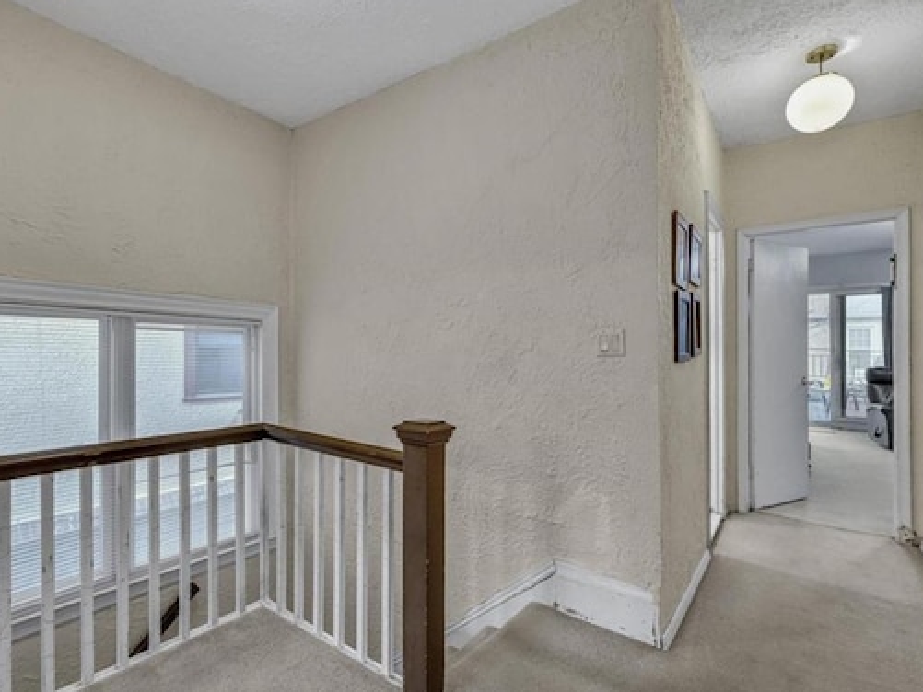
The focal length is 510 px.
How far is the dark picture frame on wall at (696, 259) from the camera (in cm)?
249.3
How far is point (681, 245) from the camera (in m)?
2.16
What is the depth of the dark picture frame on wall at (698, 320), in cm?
257.2
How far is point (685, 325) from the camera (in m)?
2.23
